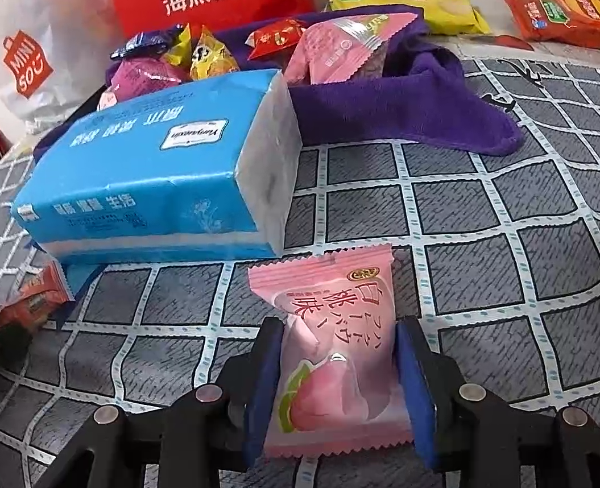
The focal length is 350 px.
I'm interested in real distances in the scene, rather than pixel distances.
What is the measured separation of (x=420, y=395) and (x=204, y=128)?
0.120 metres

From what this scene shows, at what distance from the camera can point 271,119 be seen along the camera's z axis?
147 millimetres

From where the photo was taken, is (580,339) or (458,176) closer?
(580,339)

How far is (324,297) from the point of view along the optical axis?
0.378 ft

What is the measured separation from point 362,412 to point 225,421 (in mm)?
41

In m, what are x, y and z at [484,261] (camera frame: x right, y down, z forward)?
(0.075, 0.007, 0.128)

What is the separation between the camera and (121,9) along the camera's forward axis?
0.322 meters

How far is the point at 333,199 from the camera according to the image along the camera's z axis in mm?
172

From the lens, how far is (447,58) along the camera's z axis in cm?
18.8

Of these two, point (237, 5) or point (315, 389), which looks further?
point (237, 5)

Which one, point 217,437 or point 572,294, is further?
point 572,294

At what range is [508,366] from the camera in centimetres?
10.1

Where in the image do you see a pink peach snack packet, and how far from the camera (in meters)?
(334, 357), 0.099 meters

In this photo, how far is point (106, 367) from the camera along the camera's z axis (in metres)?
0.135

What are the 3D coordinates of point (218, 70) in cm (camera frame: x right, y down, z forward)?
(-5.9, -12.0, 21.9)

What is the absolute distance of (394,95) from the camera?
170mm

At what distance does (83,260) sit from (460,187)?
211 mm

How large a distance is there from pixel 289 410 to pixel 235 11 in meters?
0.388
